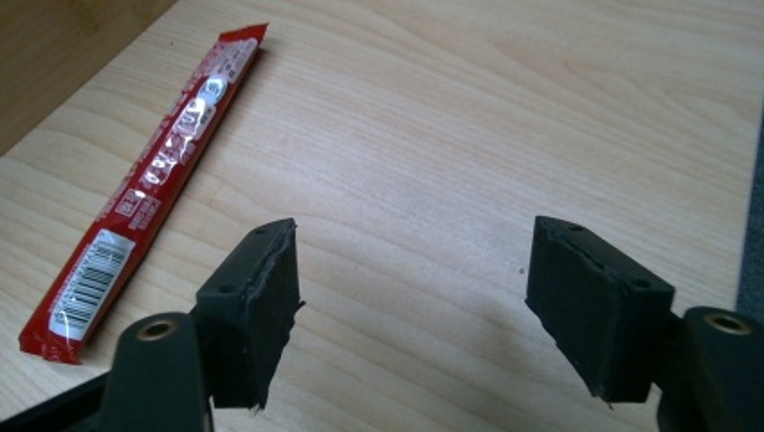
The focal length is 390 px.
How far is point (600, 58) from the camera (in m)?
0.165
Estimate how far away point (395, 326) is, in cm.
12.1
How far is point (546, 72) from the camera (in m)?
0.163
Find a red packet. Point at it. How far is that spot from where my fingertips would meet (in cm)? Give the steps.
Where the fingertips would meet: at (412, 246), depth ≈ 11.2 cm
Red packet: at (116, 243), depth ≈ 12.9 cm
Ahead = object depth - fingertip depth = 12.9 - 11.2 = 1.7 cm
Right of the fingertips ≈ -9.7 cm
Down from the fingertips ≈ 0.1 cm
Total distance = √(ahead² + right² + down²) = √(1.7² + (-9.7)² + 0.1²) = 9.8 cm
